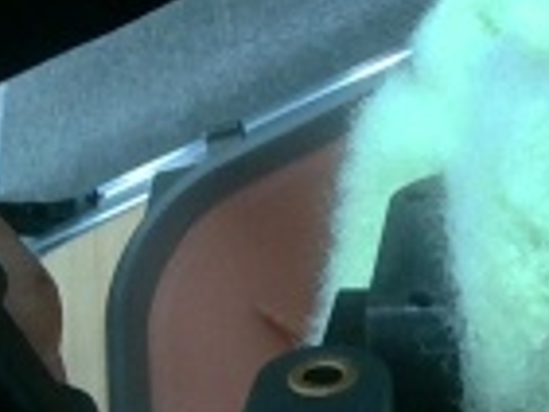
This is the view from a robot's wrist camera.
<question>Using depth, how far is the spot at pixel (290, 126) from the spot at pixel (344, 118), in mm?</question>
<answer>14 millimeters</answer>
<question>Between the spot at pixel (200, 207) and the spot at pixel (227, 270), how far is it, in mm?</question>
<answer>22 millimeters</answer>
<question>Based on this photo, what's the distance between the spot at pixel (441, 266) and the spot at pixel (414, 161), in mm?</question>
<answer>20 millimeters</answer>
<question>Between the spot at pixel (200, 207) and the spot at pixel (414, 161), which is at greater depth?</question>
<answer>The spot at pixel (200, 207)</answer>
<question>How far away does the spot at pixel (227, 270) sit from the point where this was shot, in mm?</question>
<answer>244 millimeters</answer>
<question>Which has the lower depth value, the spot at pixel (290, 126) or the spot at pixel (441, 266)?</question>
<answer>The spot at pixel (441, 266)</answer>
